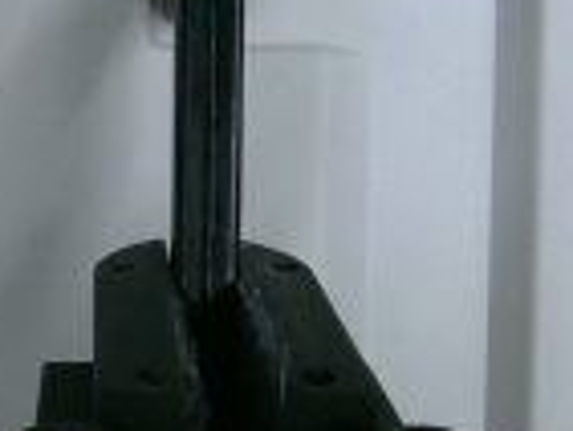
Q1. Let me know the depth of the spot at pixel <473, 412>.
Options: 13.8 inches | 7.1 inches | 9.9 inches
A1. 7.1 inches

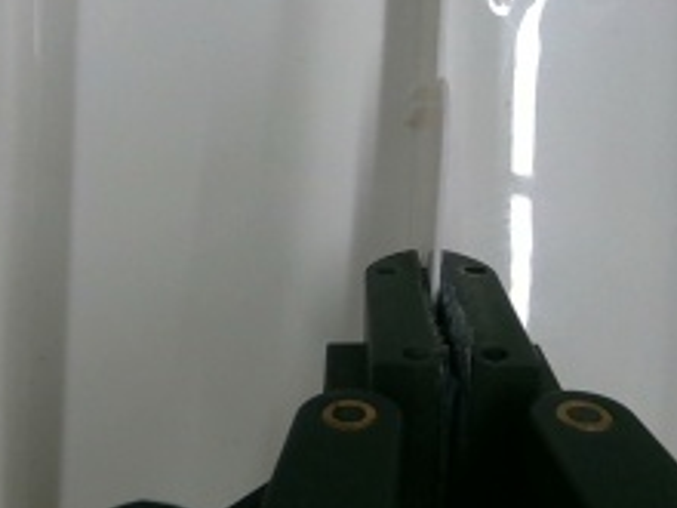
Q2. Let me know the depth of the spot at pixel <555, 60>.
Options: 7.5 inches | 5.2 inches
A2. 7.5 inches

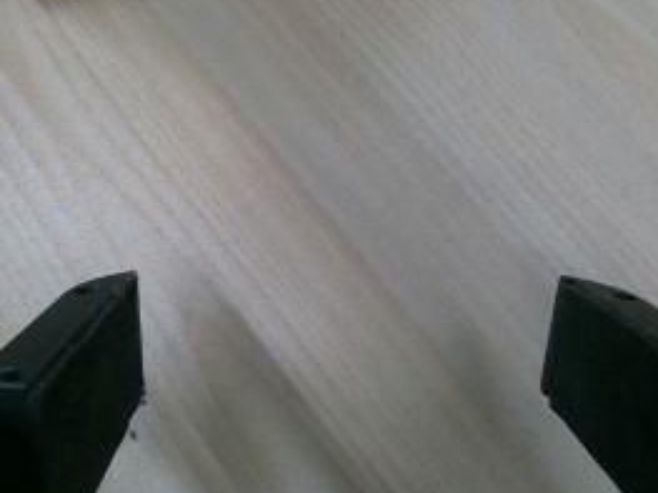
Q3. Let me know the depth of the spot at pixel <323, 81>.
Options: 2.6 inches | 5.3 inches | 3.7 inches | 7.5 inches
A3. 5.3 inches

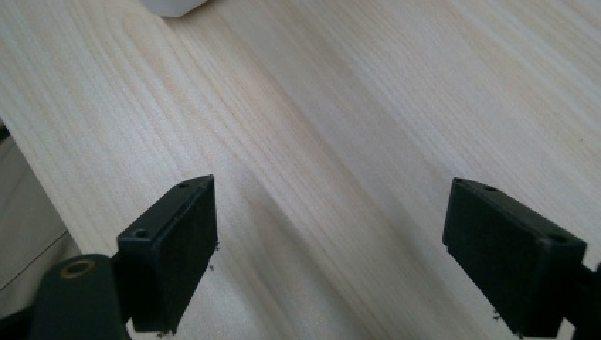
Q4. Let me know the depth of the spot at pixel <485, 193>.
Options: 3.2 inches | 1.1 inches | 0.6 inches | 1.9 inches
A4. 3.2 inches

